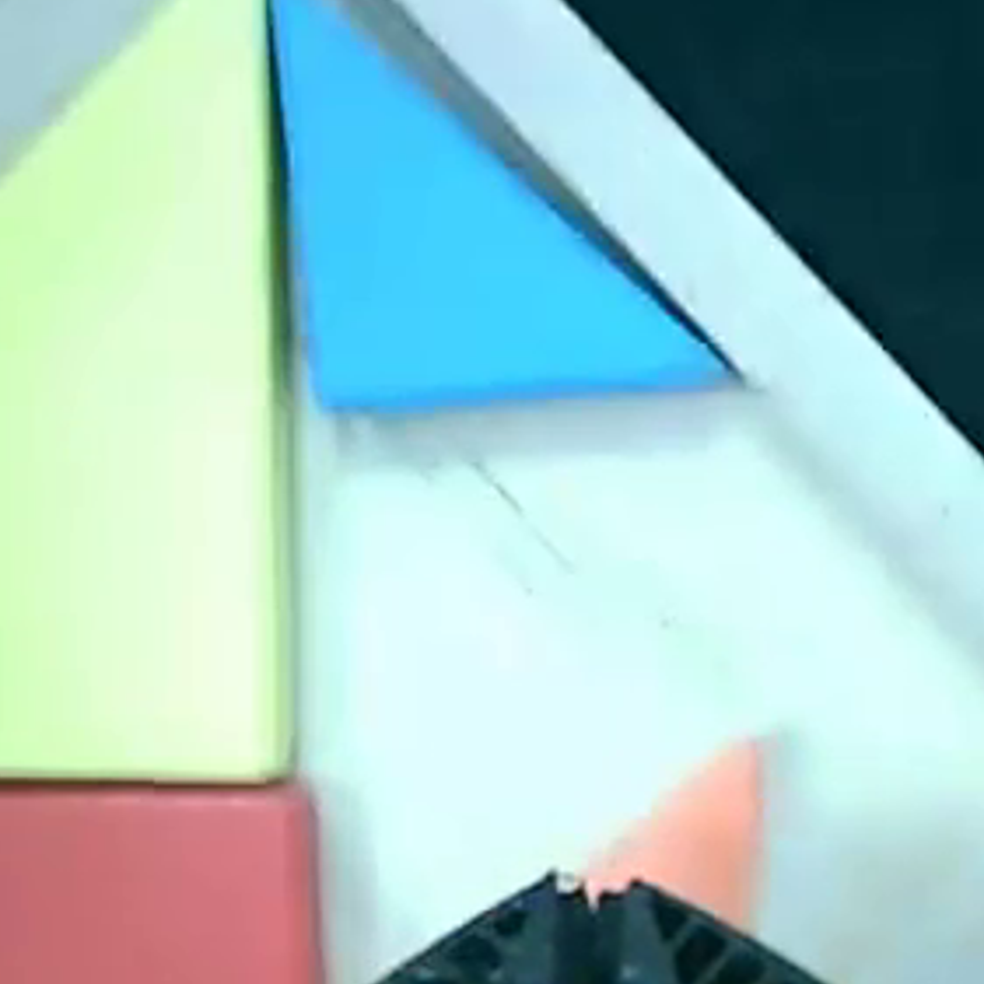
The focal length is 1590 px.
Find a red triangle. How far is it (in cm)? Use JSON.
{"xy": [33, 978], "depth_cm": 14.7}
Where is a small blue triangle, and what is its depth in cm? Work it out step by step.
Location: (453, 288)
Edges: (313, 380), (508, 165)
Apparent size = √((508 − 313)² + (380 − 165)²) = 290 px
Actual size ≈ 2.5 cm
Depth = focal length × actual size / apparent size = 1590 × 2.5 / 290 = 13.7 cm
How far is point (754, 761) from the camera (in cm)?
15.1
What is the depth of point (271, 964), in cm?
14.8
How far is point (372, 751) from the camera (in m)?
0.149
